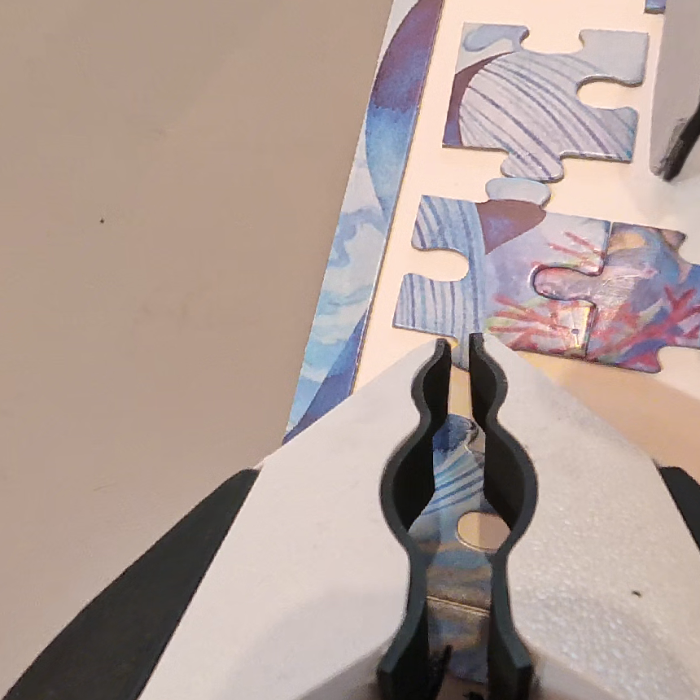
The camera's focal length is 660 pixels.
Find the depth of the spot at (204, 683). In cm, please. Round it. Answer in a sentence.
The distance between the lens and the spot at (204, 683) is 7cm.

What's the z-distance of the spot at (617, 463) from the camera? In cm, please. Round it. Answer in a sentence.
From the viewpoint of this photo, the spot at (617, 463) is 9cm away.

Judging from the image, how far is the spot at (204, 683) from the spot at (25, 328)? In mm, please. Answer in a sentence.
Measured in 3D, the distance from the spot at (204, 683) to the spot at (25, 328) is 147mm.

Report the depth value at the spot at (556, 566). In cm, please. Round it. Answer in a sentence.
Relative to the camera, the spot at (556, 566) sits at a depth of 7cm.

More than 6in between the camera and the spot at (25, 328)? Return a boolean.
true

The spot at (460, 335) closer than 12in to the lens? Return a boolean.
true

